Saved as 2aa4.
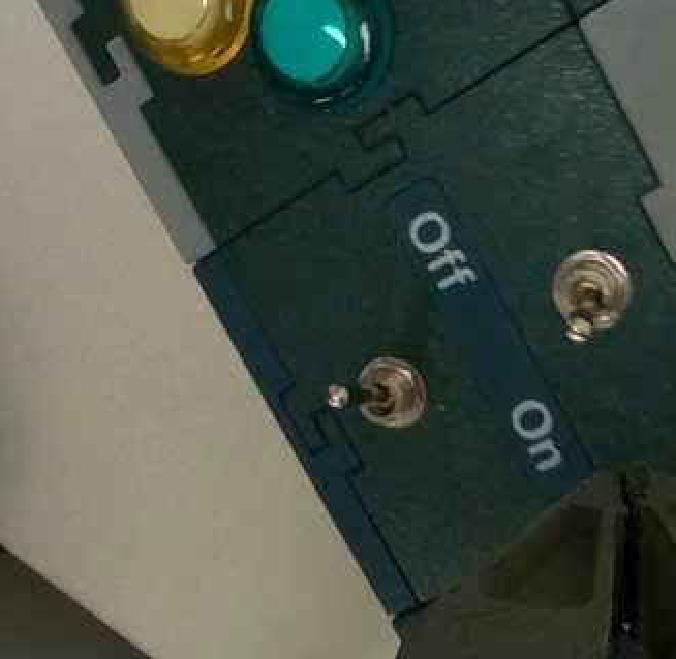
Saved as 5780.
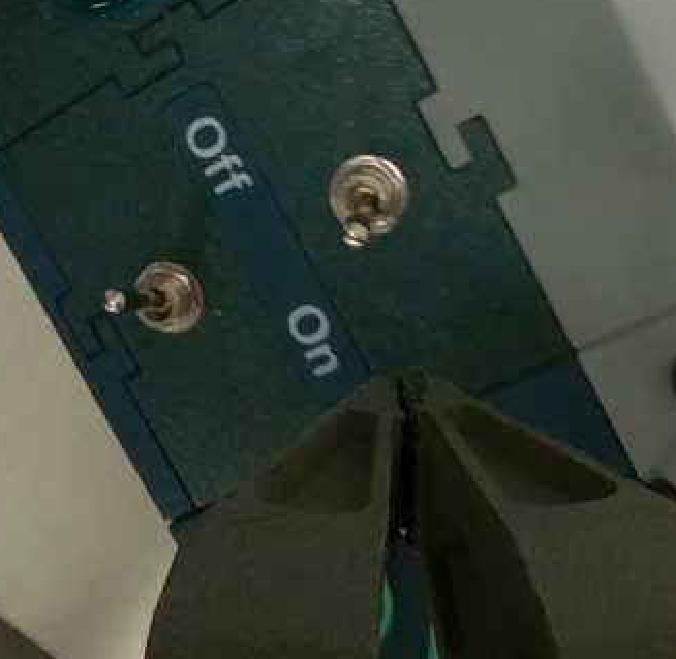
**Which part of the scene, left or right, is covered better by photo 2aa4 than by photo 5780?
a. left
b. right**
a

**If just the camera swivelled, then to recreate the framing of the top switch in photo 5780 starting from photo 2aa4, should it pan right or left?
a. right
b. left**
a

